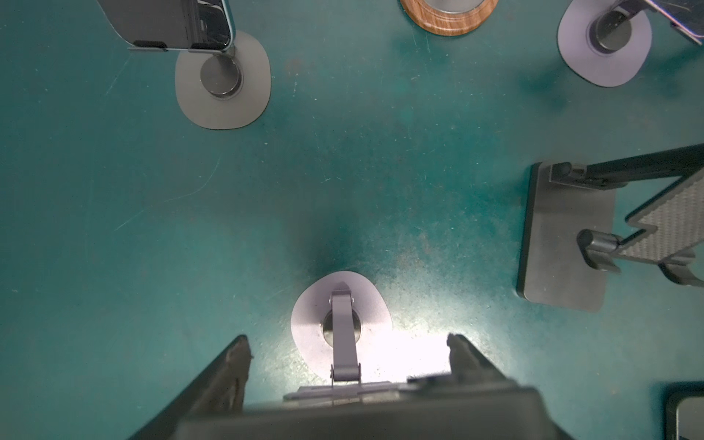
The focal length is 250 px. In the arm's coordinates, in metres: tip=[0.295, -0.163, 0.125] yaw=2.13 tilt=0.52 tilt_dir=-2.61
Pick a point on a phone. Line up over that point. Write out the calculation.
Phone: pixel (167, 25)
Where the gripper would land: (343, 284)
Gap right in the image: about -0.106 m
Gap up in the image: about 0.159 m
Image right, in the arm's axes = (cos(yaw), sin(yaw)) = (cos(2.13), sin(2.13)) = (-0.531, 0.848)
Image up, in the arm's axes = (-sin(yaw), cos(yaw)) = (-0.848, -0.531)
Move = gap right * image right + gap up * image up = -0.106 * (-0.531, 0.848) + 0.159 * (-0.848, -0.531) = (-0.079, -0.174) m
New position = tip + move = (0.295, -0.163) + (-0.079, -0.174) = (0.216, -0.337) m
Length of the move = sqrt((-0.079)^2 + (-0.174)^2) = 0.191 m
Lined up already (within 0.02 m)? 0.191 >= 0.02, so no
